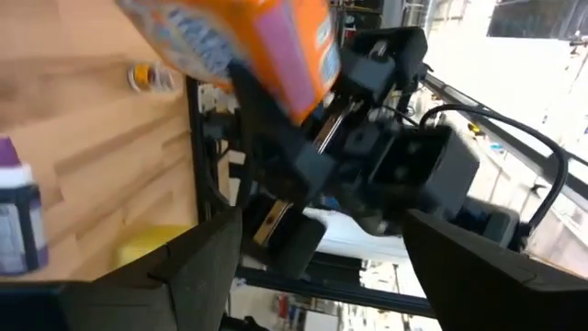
whats closer to the camera the box at 248,46 or pixel 196,176

The box at 248,46 is closer.

Checking: how far is pixel 89,47 from the box at 248,46? Round it.

About 31 centimetres apart.

How far away does pixel 297,30 sit from the point where this was shot? Round it.

About 12 centimetres.

Distance from camera to pixel 487,279: does it exceed 4 centimetres? Write 1 for yes and 0 for no.

1

Range to pixel 201,169? Round it.

It's 61 centimetres away.

